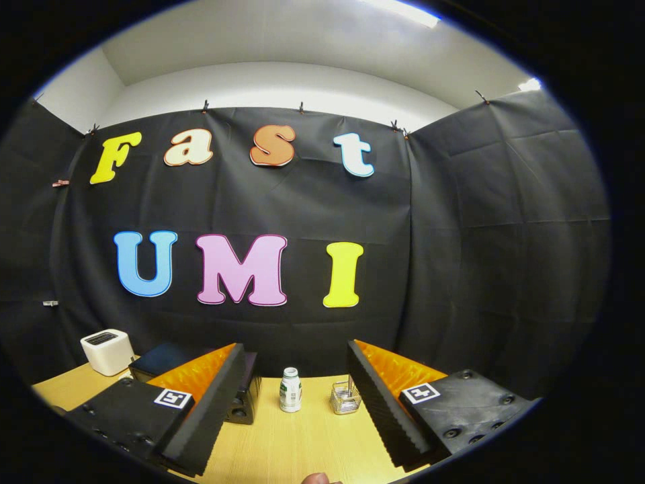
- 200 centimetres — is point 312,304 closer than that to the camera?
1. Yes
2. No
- 1
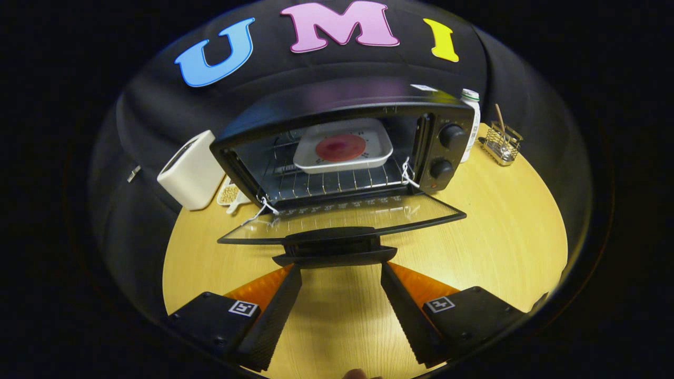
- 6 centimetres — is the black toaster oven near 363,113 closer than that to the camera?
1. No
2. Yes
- 1
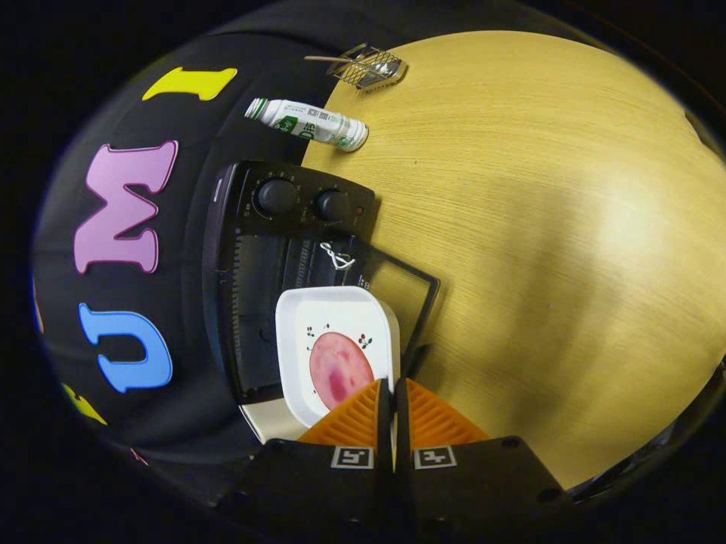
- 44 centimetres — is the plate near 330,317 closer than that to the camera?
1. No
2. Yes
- 2
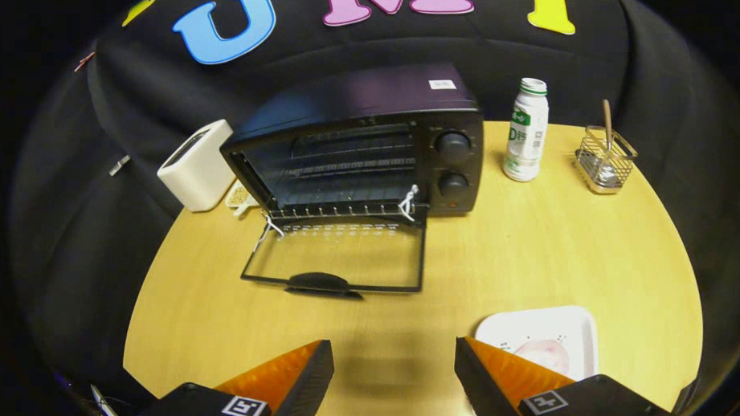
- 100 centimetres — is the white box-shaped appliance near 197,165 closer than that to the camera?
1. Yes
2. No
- 1
